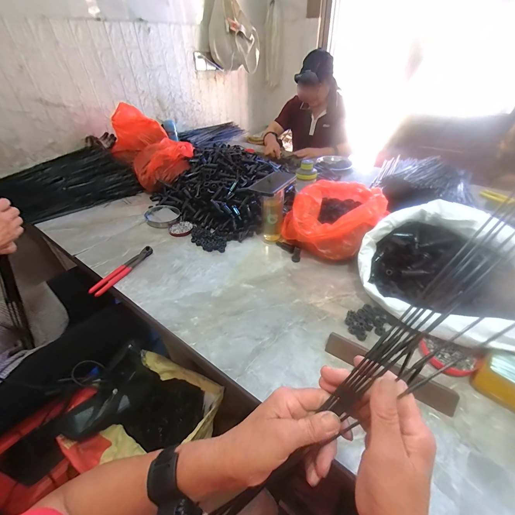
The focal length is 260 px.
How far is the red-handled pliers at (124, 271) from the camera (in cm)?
71.5
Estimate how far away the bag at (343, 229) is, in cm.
76.7
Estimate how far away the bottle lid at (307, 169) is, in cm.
84.2
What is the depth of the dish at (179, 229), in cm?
87.7
